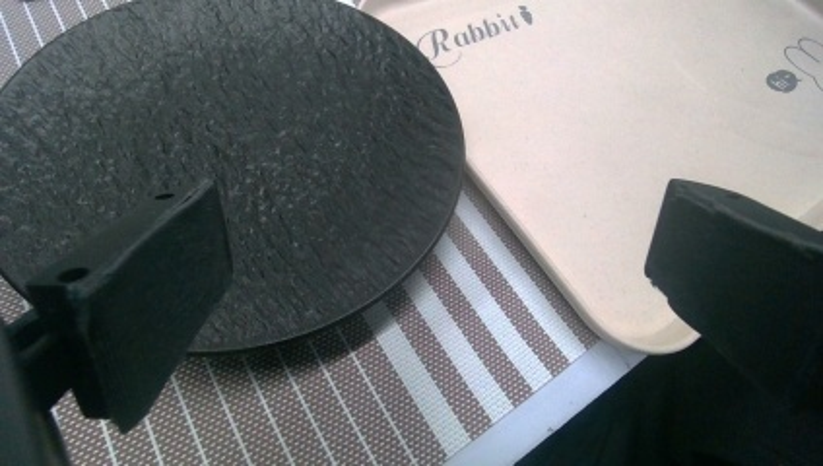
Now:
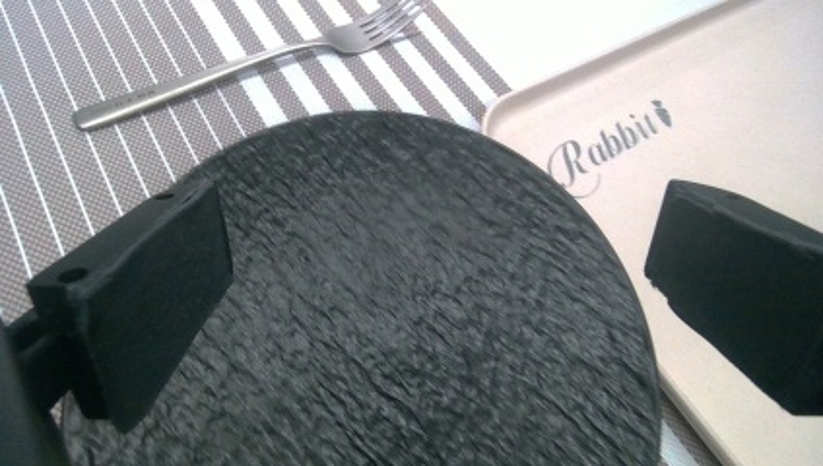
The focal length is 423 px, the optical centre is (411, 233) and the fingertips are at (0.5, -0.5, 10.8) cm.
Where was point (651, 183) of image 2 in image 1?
[506, 63]
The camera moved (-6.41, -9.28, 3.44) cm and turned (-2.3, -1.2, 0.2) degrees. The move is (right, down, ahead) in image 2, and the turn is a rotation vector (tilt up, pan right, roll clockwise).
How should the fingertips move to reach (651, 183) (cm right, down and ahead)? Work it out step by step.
Match in image 1: (506, 63)
Lens distortion: small
With the camera's turn undone = (506, 63) rotated by (2.3, 1.2, -0.2) degrees = (516, 42)
Disparity in y = 42 − 183 = -141 px
Pixels from centre = 42 − 233 = -191 px
Depth = (focal length × move down − pixels from centre × move ahead) ÷ disparity = (423 × (-9.28) − (-191) × 3.44) ÷ (-141) = (-3925.44 − (-657.04)) ÷ (-141) = -3268.4 ÷ (-141) = 23.2 cm
Right of the camera = (x − centre x) × depth ÷ focal length = (651 − 411) × 23.2 ÷ 423 = 13.2 cm
Down from the camera = (y − centre y) × depth ÷ focal length = (183 − 233) × 23.2 ÷ 423 = -2.7 cm
From the fingertips = (right, down, depth) − fingertips = (13.2, -2.7, 23.2) − (0.5, -0.5, 10.8) = (12.7, -2.2, 12.4) cm
Would closing now pinch that exact spot? no
